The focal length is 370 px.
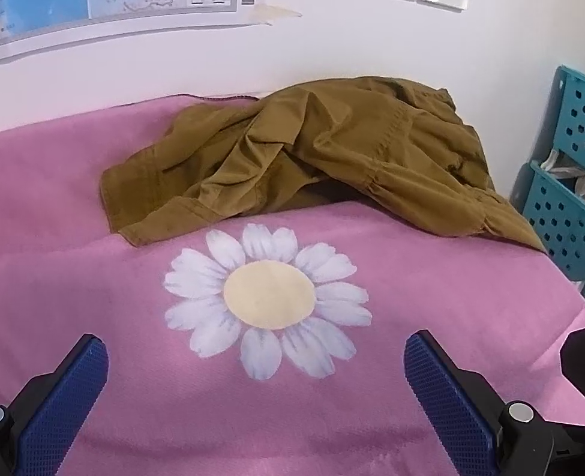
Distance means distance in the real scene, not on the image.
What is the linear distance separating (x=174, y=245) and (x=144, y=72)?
6.86 inches

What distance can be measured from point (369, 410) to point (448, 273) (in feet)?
0.527

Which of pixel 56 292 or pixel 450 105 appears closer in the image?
pixel 56 292

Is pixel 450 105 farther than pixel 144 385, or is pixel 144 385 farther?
pixel 450 105

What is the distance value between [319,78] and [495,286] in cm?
28.6

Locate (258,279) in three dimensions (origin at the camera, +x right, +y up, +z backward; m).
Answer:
(-0.026, -0.032, -0.287)

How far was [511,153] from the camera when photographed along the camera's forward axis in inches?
24.03

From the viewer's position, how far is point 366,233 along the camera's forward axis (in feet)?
1.111

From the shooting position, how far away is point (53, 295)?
0.240 metres

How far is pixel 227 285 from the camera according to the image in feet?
0.912

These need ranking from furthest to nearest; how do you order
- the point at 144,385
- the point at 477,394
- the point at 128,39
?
the point at 128,39 > the point at 144,385 > the point at 477,394

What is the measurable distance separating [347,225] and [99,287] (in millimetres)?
222

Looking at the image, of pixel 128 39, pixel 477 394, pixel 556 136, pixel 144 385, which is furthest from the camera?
pixel 556 136

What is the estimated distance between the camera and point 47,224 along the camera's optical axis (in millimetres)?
289

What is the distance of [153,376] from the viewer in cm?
21.2

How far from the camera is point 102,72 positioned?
0.294m

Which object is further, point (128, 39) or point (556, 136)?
point (556, 136)

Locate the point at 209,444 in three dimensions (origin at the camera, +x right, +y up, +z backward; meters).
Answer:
(-0.046, -0.119, -0.186)

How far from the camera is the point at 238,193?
12.32 inches

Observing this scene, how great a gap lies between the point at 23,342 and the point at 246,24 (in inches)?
13.63

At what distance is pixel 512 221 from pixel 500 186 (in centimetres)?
37.6

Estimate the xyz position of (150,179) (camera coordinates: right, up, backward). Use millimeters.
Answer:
(-130, 54, -319)

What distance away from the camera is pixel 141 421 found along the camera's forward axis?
0.615 feet
